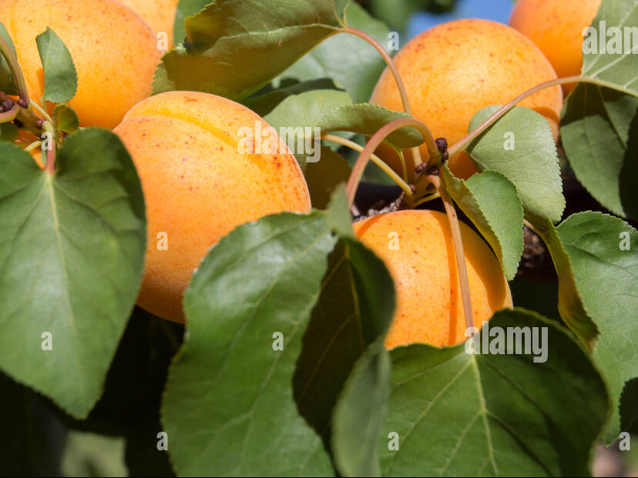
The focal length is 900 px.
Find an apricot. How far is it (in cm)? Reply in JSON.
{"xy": [201, 183], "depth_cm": 19.0}
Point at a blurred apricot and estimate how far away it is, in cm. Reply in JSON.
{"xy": [466, 79], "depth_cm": 23.8}
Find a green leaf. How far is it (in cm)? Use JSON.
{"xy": [45, 260], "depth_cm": 17.1}
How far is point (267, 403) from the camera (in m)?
0.174
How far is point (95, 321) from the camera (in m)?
0.163
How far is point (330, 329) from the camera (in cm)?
18.1
